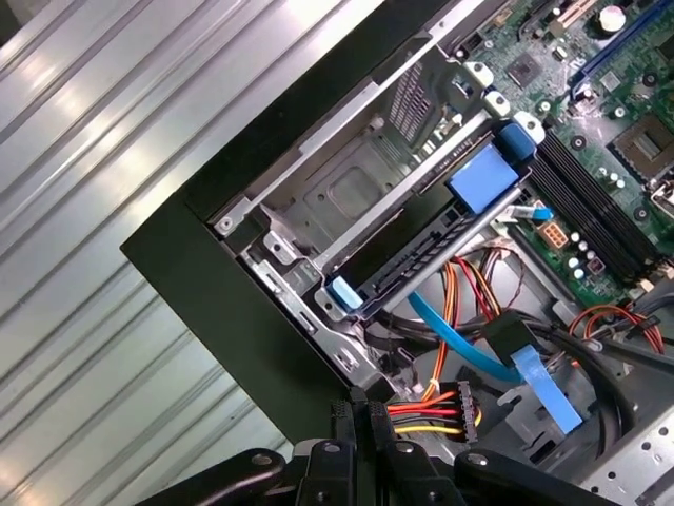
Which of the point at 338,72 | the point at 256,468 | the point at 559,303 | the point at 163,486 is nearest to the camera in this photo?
the point at 256,468

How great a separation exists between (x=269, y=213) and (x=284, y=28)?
230mm

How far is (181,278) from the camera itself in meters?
0.179

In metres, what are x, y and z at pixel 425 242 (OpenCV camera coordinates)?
(0.042, -0.007, 0.196)

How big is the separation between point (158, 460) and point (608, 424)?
340 mm

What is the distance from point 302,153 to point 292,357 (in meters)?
0.089

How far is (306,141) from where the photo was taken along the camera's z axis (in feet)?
0.597

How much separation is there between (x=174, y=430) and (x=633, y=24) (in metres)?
0.497

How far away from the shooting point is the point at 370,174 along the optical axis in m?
0.344

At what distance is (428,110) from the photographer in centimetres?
25.0

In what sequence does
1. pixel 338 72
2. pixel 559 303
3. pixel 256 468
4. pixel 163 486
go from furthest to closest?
pixel 163 486, pixel 559 303, pixel 338 72, pixel 256 468

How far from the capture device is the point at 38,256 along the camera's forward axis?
35.8cm

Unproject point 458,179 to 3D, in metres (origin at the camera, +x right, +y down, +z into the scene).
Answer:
(0.055, -0.036, 0.189)

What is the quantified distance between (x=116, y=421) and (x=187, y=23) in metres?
0.347

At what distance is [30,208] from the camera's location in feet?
1.173

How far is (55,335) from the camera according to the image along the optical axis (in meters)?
0.359

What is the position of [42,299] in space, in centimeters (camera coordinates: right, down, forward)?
(-25.6, 3.6, 35.9)

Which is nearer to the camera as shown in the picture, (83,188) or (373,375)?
(373,375)

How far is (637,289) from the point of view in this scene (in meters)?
0.322

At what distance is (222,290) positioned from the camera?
178 millimetres

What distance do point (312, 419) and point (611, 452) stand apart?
0.448 ft

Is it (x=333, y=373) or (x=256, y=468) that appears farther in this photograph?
(x=333, y=373)
